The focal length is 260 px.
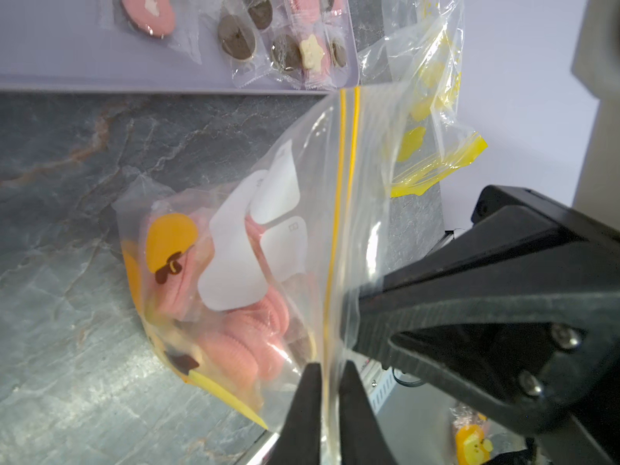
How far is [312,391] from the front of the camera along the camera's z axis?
7.7 cm

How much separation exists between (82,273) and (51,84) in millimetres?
103

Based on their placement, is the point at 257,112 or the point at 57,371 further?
the point at 257,112

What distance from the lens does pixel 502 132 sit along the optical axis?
526 mm

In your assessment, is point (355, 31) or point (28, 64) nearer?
point (28, 64)

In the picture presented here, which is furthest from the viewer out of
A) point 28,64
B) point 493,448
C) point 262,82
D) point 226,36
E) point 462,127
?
point 493,448

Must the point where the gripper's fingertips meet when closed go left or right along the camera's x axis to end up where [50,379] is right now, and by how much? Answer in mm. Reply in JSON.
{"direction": "left", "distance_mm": 152}

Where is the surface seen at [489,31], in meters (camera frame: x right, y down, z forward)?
(0.354, -0.372, 0.492)

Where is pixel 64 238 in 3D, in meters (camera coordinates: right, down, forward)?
(-0.143, 0.003, 0.161)

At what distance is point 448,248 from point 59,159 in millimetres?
210

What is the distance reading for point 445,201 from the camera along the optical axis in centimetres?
62.5

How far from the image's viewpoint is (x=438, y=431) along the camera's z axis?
586 millimetres

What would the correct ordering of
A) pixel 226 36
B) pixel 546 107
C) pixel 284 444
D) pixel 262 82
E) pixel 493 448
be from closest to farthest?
pixel 284 444
pixel 226 36
pixel 262 82
pixel 546 107
pixel 493 448

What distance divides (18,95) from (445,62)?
15.26 inches

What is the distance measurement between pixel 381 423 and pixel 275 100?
1.495 ft

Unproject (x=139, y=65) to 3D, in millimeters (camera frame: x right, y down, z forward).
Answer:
(-115, -106, 182)

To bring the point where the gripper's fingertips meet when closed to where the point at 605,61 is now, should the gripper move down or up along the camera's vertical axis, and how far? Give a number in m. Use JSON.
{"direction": "up", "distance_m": 0.090}

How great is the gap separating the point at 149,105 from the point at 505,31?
24.95 inches

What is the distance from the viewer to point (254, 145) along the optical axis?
0.817 feet

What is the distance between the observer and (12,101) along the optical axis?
147 millimetres

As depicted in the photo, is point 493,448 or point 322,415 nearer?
point 322,415

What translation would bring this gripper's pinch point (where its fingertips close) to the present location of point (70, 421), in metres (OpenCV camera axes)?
(-0.146, 0.055, 0.068)

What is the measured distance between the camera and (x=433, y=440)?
22.13 inches

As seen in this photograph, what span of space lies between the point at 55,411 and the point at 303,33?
1.086 ft

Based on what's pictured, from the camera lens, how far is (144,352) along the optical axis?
7.44 inches

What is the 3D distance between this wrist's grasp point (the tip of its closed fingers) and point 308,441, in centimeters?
3.5

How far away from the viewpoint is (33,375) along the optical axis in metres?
0.153
